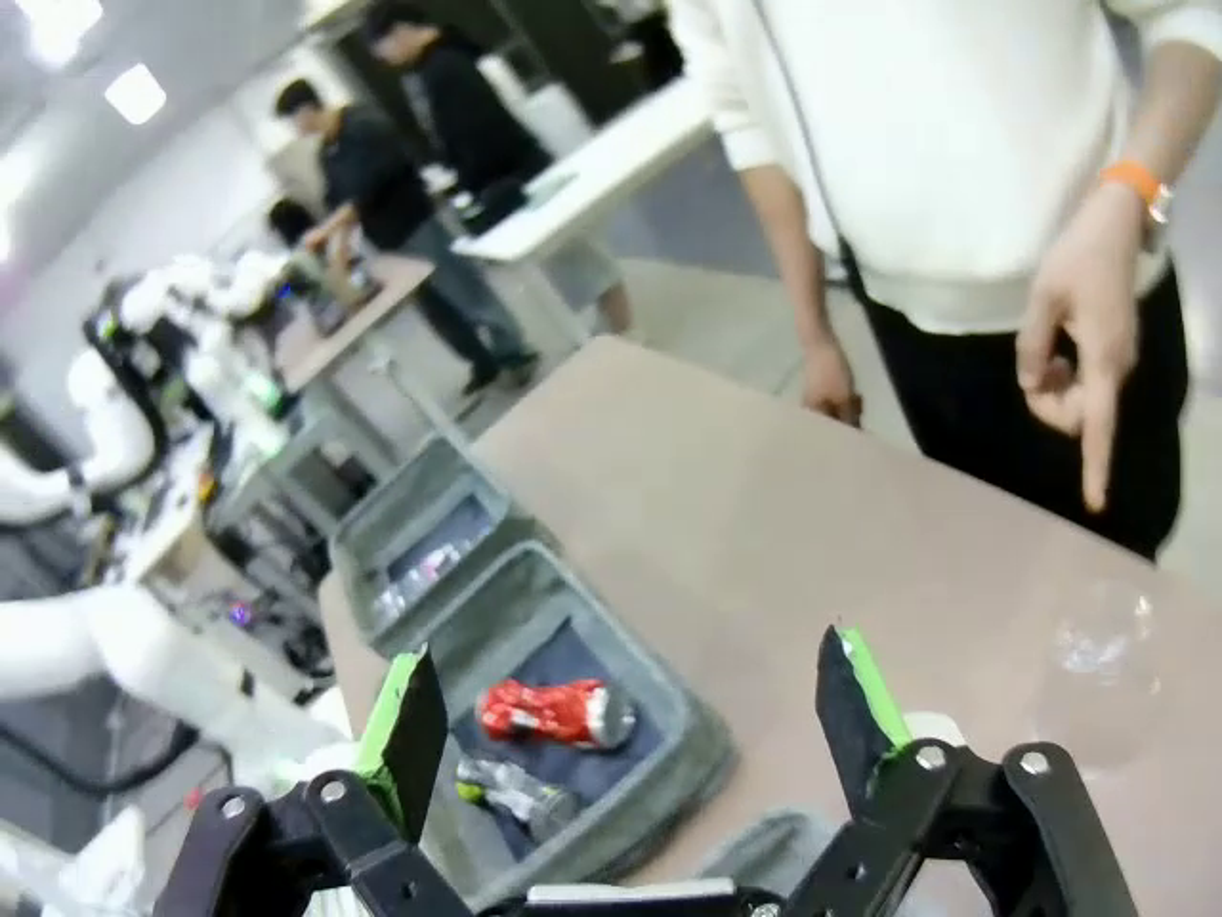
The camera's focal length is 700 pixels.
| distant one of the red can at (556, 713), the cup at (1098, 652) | red can |
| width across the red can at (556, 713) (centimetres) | 5 |
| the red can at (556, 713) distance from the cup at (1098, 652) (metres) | 0.41 |
